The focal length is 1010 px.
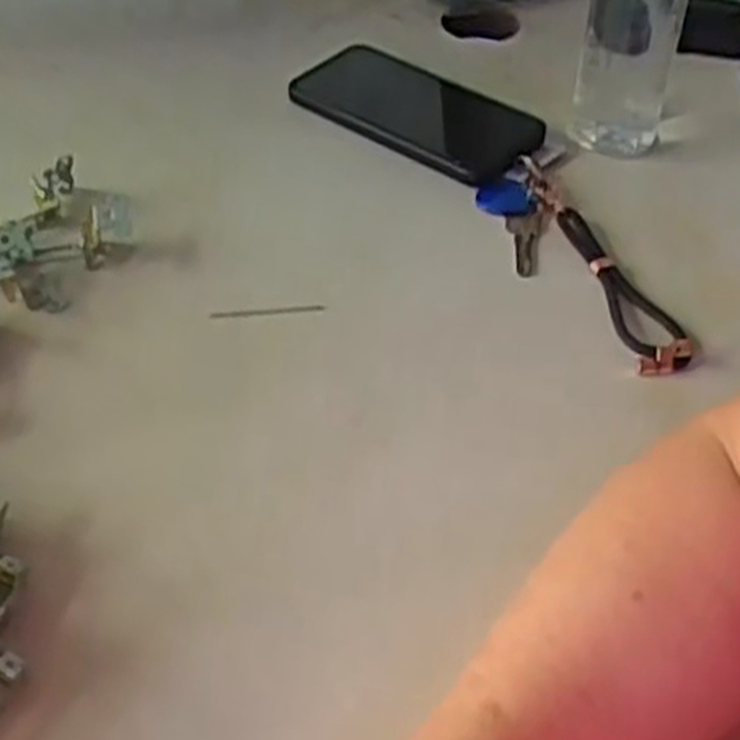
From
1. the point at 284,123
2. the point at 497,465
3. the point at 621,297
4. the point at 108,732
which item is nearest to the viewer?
the point at 108,732

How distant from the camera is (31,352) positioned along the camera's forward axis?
0.533 metres

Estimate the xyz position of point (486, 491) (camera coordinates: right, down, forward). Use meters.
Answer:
(0.056, 0.059, 0.482)

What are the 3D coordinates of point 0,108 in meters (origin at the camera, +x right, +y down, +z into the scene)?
(-0.263, -0.185, 0.754)

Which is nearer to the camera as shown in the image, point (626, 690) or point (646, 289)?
point (626, 690)

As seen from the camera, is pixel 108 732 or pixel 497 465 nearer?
pixel 108 732

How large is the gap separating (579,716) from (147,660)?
0.604ft

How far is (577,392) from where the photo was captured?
525 mm

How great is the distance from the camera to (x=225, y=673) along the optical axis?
1.339 ft

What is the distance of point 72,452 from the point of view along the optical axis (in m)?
0.485

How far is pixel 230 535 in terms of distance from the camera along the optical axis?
0.457 meters

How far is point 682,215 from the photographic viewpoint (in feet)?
2.038

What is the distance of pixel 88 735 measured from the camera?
0.388 m

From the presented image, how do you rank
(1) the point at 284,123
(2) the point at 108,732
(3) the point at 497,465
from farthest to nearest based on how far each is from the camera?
(1) the point at 284,123
(3) the point at 497,465
(2) the point at 108,732

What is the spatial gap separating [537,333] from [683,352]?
8.1 centimetres

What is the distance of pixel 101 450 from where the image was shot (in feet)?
1.593

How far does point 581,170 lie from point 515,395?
0.655ft

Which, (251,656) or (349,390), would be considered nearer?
(251,656)

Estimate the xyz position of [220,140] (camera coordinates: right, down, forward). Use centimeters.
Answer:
(-10.5, -16.0, 73.6)

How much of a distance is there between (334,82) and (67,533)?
391 mm

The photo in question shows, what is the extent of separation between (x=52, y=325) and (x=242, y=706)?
24.4 centimetres

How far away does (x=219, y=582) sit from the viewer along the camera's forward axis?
1.434 ft

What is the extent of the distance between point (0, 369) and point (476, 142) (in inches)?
13.47
